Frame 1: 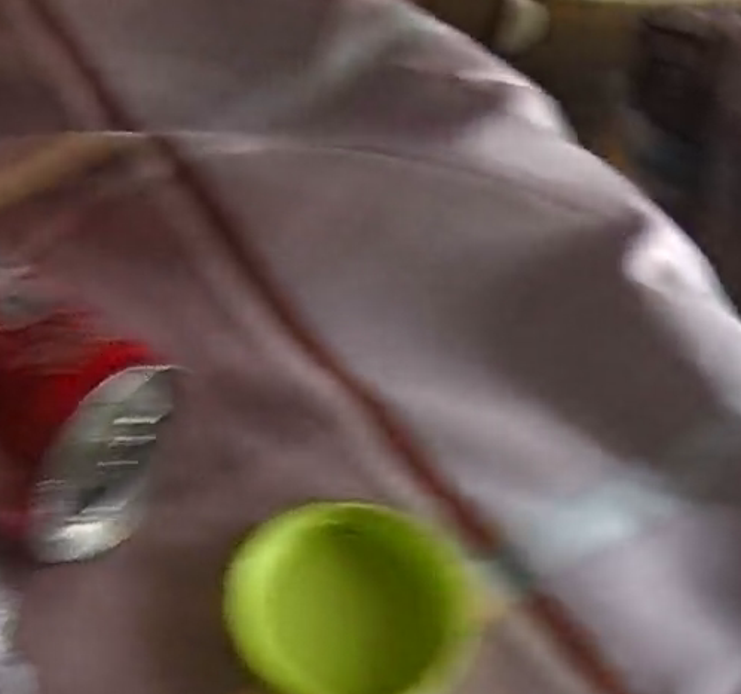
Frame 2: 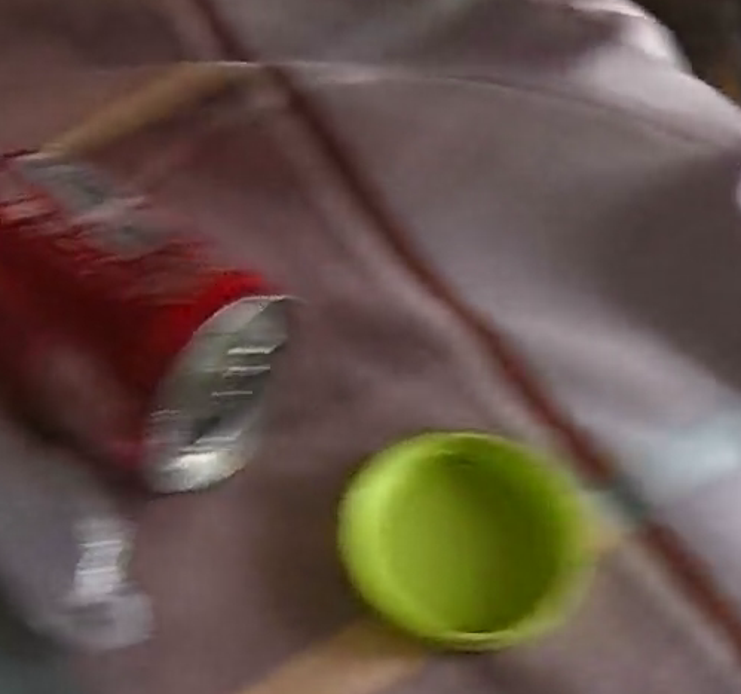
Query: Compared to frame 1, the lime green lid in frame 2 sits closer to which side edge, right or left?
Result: right
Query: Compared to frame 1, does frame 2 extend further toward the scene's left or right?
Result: left
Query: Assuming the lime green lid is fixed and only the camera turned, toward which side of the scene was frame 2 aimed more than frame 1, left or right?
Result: left
